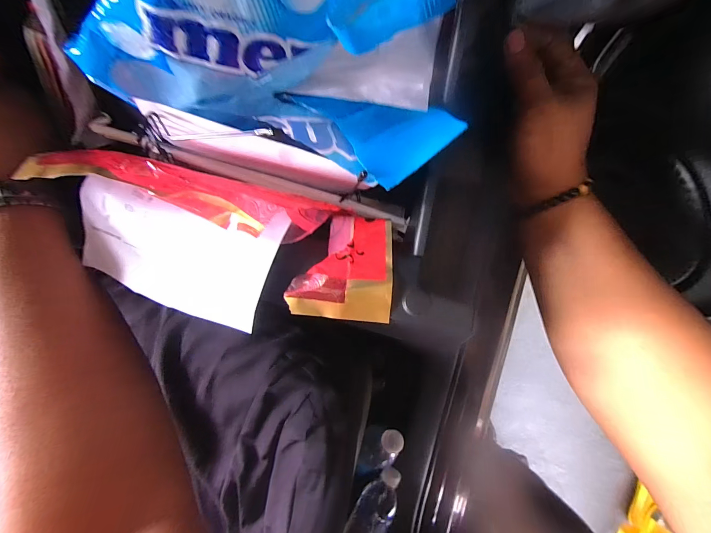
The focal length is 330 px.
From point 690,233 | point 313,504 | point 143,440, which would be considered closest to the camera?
point 143,440

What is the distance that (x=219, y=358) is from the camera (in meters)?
0.340

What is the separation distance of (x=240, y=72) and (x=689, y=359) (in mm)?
324

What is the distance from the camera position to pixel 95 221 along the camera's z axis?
219mm

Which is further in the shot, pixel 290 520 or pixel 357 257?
pixel 290 520

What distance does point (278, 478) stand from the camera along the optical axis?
348mm

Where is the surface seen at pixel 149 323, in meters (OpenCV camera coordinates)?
(-0.221, 0.061, 0.339)

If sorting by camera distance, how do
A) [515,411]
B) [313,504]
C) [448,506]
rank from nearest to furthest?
[313,504] → [448,506] → [515,411]

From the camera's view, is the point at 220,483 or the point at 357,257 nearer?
the point at 357,257

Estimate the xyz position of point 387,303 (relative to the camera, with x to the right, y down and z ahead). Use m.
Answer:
(0.019, 0.022, 0.193)

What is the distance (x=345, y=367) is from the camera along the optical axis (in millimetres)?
353

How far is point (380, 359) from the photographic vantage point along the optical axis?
0.562m

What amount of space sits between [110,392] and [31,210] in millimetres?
131

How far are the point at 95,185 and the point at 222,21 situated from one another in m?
0.145

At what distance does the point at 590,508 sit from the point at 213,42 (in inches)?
44.50

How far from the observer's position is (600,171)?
339 mm

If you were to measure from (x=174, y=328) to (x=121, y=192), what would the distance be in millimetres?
179

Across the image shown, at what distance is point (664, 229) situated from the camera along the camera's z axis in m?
0.298

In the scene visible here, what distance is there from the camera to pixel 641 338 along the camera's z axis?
0.769 feet

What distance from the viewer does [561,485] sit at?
2.684 ft

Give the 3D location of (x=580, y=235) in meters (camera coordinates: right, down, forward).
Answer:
(0.167, -0.023, 0.248)

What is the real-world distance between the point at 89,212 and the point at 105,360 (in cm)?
10.3

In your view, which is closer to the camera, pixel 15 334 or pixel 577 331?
pixel 15 334
